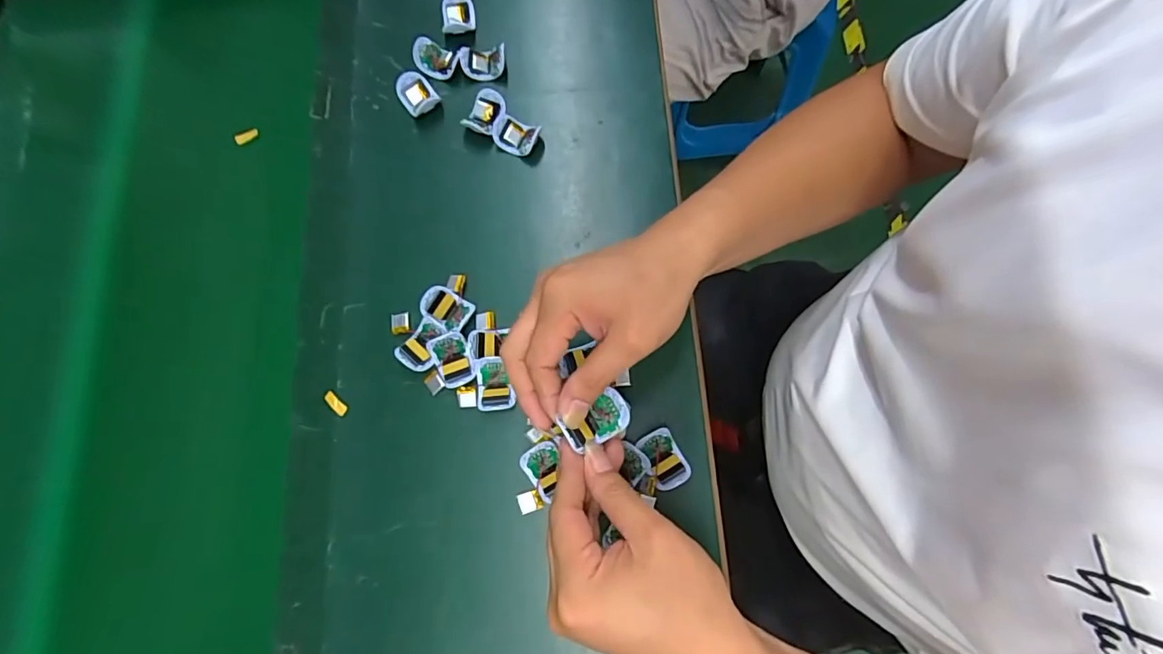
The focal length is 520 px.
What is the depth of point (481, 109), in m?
0.476
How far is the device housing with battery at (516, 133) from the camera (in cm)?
47.6
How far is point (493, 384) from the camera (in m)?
0.407
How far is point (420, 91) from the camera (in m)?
0.478
